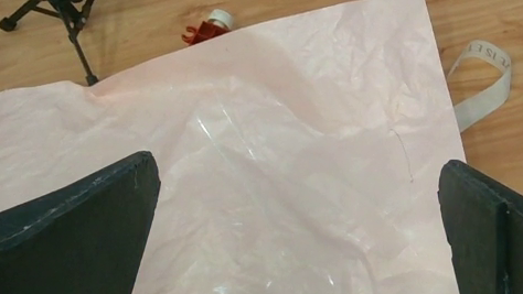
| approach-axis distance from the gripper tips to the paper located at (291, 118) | 20 cm |
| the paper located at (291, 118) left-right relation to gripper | Left |
